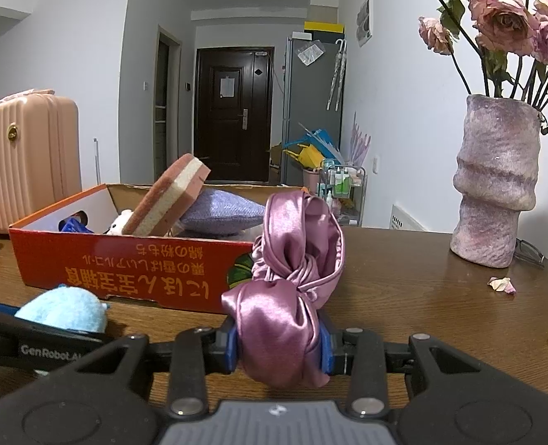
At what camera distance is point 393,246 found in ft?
1.398

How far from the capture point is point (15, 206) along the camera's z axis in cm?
36.9

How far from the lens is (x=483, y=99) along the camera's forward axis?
320 millimetres

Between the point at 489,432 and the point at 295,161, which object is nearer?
the point at 489,432

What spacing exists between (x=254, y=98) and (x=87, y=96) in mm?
2648

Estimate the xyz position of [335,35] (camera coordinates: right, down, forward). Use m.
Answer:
(0.587, -1.846, 2.579)

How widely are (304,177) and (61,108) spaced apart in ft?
7.686

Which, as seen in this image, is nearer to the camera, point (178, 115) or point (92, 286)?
point (92, 286)

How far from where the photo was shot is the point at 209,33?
13.175 ft

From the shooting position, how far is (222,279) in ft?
0.796

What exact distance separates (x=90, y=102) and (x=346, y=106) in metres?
2.311

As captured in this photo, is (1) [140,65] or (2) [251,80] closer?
(1) [140,65]

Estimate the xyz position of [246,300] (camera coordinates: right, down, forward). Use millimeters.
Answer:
(-11, 30, 116)

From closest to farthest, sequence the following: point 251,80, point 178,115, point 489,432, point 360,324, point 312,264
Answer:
point 489,432 < point 312,264 < point 360,324 < point 178,115 < point 251,80

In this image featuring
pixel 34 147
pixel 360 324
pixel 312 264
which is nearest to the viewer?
pixel 312 264

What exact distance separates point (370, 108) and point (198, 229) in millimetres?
1843

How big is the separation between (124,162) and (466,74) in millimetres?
2719

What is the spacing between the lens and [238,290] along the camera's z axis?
125 millimetres

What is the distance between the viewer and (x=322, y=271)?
0.531ft

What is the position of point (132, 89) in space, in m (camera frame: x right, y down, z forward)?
(-1.353, -1.298, 2.539)

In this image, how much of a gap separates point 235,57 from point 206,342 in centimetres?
486.9

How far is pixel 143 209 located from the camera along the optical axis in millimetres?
229

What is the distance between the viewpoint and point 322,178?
2146mm
